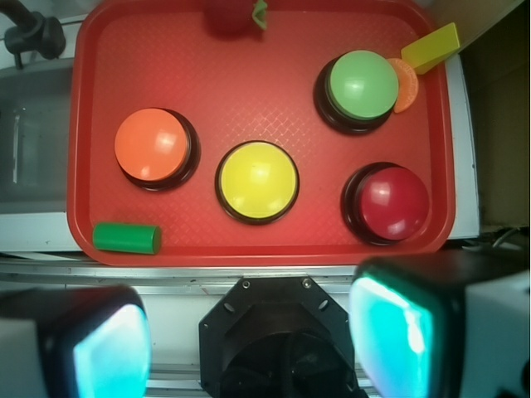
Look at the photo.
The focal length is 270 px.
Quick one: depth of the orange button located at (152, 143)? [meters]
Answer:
0.255 m
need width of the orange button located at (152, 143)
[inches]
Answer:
2.8 in
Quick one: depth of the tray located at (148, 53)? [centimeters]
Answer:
30.3 cm
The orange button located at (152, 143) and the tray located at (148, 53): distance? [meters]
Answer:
0.127 m
